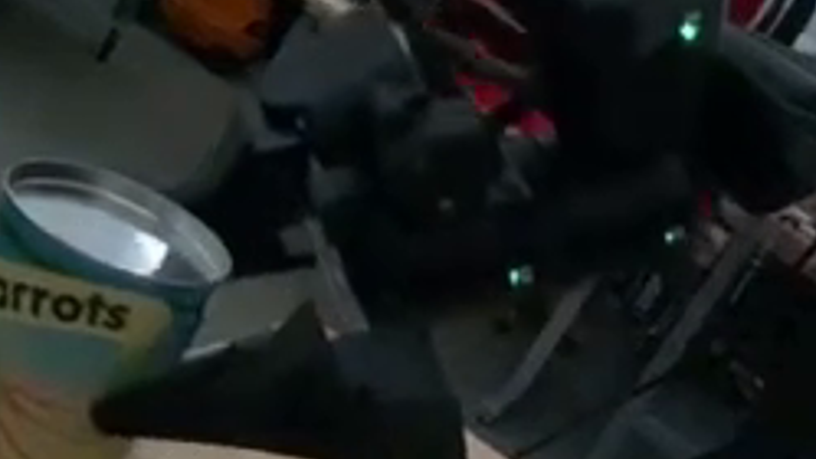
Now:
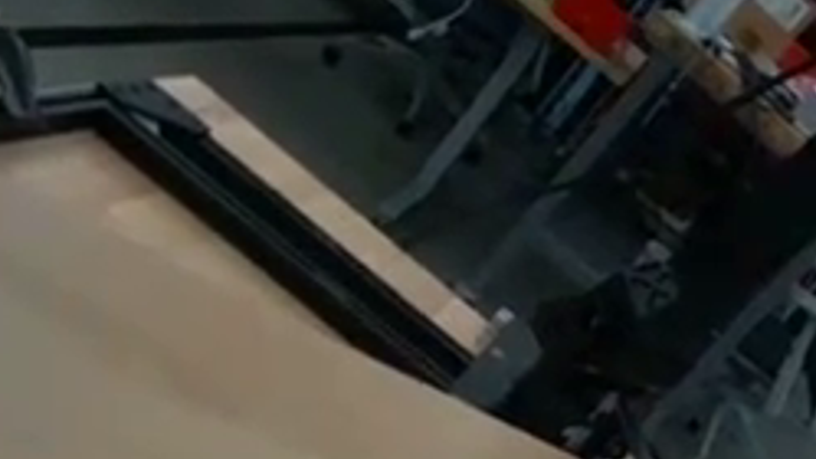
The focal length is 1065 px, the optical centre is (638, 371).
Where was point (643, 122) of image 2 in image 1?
[732, 299]
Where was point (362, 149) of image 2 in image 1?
[467, 352]
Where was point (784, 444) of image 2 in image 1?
out of view
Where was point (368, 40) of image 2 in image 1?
hidden
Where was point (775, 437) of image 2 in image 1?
out of view
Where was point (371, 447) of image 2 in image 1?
out of view
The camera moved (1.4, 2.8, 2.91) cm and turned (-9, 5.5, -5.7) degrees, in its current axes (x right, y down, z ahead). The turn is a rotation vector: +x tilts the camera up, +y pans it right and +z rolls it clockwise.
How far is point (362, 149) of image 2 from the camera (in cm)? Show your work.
Same point in image 1: (467, 352)
Lens distortion: small
Without the rotation = (467, 352) rotated by (9, -5.5, 5.7) degrees = (368, 158)
Disparity in y = 158 - 149 = 9 px, too small to triangulate
Depth ≈ 348.8 cm
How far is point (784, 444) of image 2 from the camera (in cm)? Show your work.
Same point in image 1: out of view, so can't triangulate
Depth ≈ 381.7 cm
